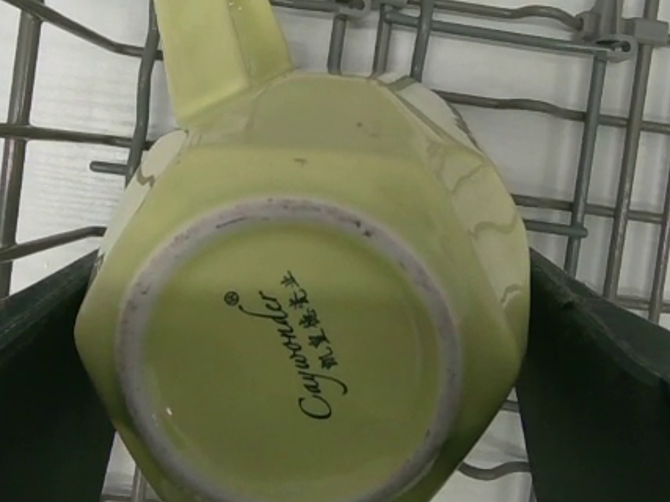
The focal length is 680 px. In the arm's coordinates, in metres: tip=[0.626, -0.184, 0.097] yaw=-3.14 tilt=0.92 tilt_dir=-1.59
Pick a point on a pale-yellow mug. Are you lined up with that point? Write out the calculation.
Pale-yellow mug: at (302, 320)
Going straight down, the gripper lands at: (322, 256)
Gap right in the picture: about -0.002 m
Gap up in the picture: about -0.005 m
Picture right, in the arm's axes = (cos(yaw), sin(yaw)) = (cos(-3.14), sin(-3.14)) = (-1.000, -0.002)
Picture up, in the arm's axes = (-sin(yaw), cos(yaw)) = (0.002, -1.000)
Move = gap right * picture right + gap up * picture up = -0.002 * (-1.000, -0.002) + (-0.005) * (0.002, -1.000) = (0.002, 0.005) m
Goal = tip + move = (0.626, -0.184) + (0.002, 0.005) = (0.628, -0.179) m
Length of the move = sqrt(0.002^2 + 0.005^2) = 0.005 m
Lined up (within 0.02 m)? 0.005 < 0.02, so yes
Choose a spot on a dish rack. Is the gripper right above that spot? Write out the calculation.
Dish rack: at (611, 38)
Going straight down, the gripper lands at: (322, 256)
Gap right in the picture: about 0.088 m
Gap up in the picture: about 0.064 m
Picture right, in the arm's axes = (cos(yaw), sin(yaw)) = (cos(-3.14), sin(-3.14)) = (-1.000, -0.002)
Picture up, in the arm's axes = (-sin(yaw), cos(yaw)) = (0.002, -1.000)
Move = gap right * picture right + gap up * picture up = 0.088 * (-1.000, -0.002) + 0.064 * (0.002, -1.000) = (-0.088, -0.064) m
Goal = tip + move = (0.626, -0.184) + (-0.088, -0.064) = (0.538, -0.248) m
Length of the move = sqrt((-0.088)^2 + (-0.064)^2) = 0.109 m
Lined up (within 0.02 m)? 0.109 >= 0.02, so no
